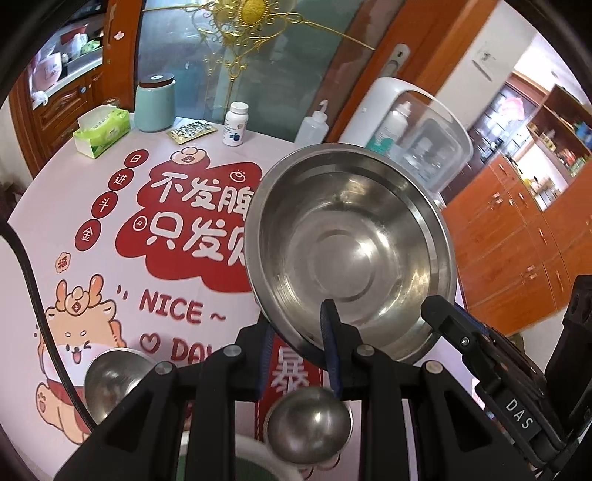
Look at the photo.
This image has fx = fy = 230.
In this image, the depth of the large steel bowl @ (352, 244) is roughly 17.7 centimeters.
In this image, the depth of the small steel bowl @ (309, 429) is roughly 22.0 centimeters.
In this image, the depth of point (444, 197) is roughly 239.1 centimeters.
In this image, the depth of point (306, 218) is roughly 16.8 centimeters.
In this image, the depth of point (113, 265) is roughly 26.7 centimeters.
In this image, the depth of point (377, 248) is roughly 17.9 centimeters.
